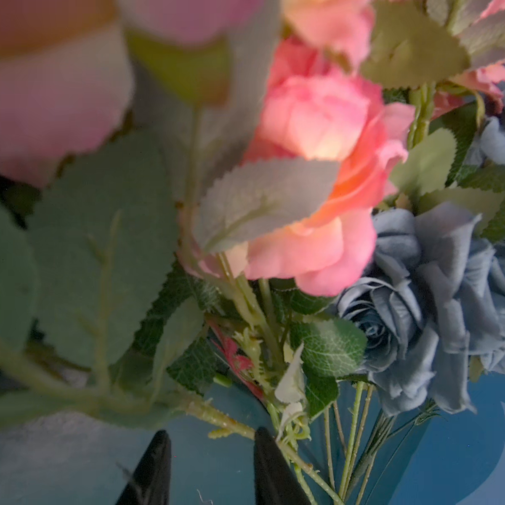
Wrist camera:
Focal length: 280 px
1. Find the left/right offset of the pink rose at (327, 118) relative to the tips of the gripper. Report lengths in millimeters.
21 right
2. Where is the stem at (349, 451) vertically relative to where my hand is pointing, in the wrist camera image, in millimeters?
179 down
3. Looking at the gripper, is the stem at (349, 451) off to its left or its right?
right
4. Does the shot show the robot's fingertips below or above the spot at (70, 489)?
above
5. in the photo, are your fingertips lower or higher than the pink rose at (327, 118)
lower
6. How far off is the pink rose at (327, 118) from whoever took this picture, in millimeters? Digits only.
52
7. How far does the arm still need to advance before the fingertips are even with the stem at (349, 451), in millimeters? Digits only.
109
